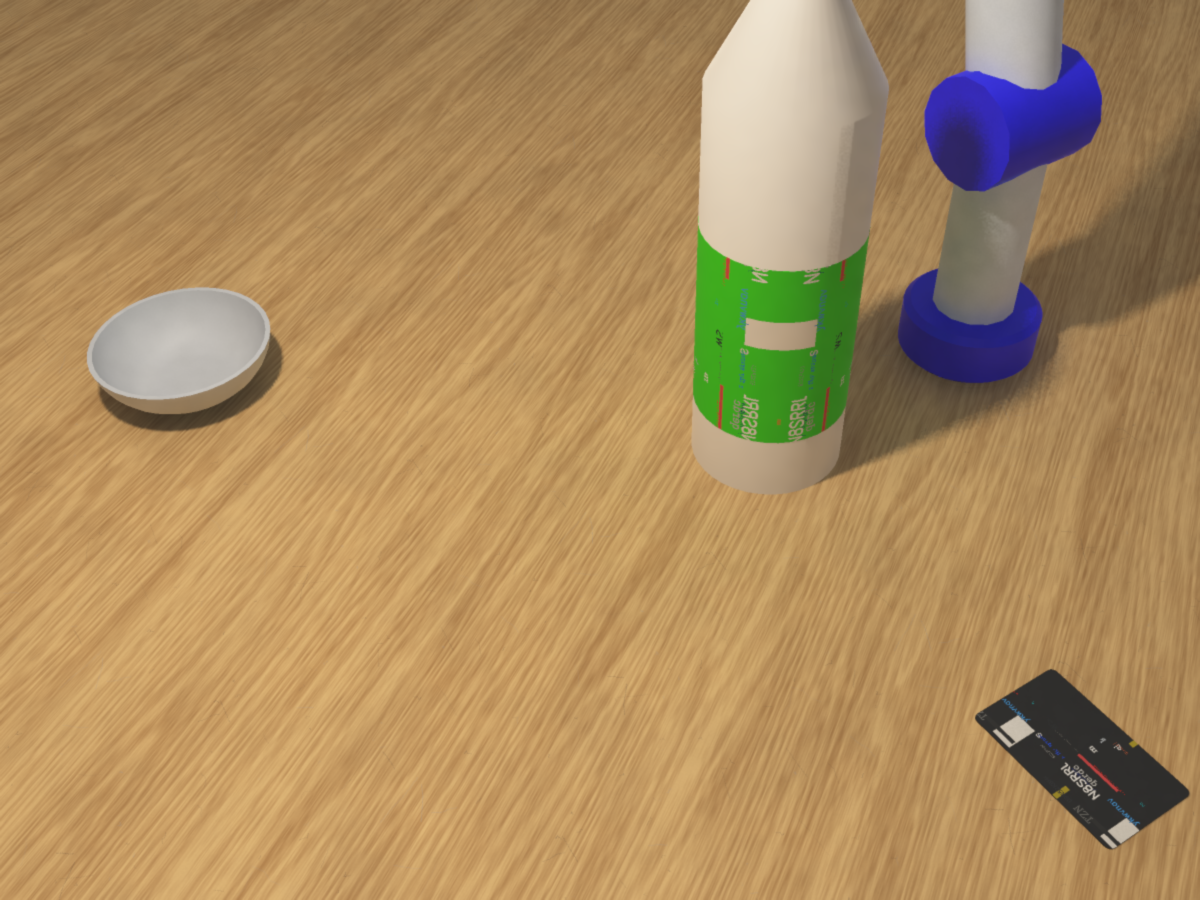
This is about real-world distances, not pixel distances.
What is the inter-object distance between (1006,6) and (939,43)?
0.494 metres

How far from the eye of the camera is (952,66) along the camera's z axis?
1.122 m

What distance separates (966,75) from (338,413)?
414mm

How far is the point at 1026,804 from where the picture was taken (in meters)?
0.604

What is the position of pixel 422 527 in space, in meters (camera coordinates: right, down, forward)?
(-0.100, 0.044, 0.742)

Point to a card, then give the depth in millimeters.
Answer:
[1082, 758], 620 millimeters

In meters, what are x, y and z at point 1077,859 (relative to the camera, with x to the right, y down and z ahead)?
(0.211, 0.181, 0.584)

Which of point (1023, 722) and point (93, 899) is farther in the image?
point (1023, 722)

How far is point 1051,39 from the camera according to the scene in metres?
0.696

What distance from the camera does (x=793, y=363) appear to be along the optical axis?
688mm

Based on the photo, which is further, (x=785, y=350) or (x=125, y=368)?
(x=125, y=368)

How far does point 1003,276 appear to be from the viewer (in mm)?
784

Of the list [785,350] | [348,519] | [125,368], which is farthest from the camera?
[125,368]

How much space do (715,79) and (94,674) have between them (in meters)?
0.427

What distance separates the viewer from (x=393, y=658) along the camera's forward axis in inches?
26.56

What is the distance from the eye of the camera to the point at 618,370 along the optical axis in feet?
2.750

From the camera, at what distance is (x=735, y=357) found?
695 millimetres

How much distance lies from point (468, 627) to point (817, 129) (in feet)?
0.999
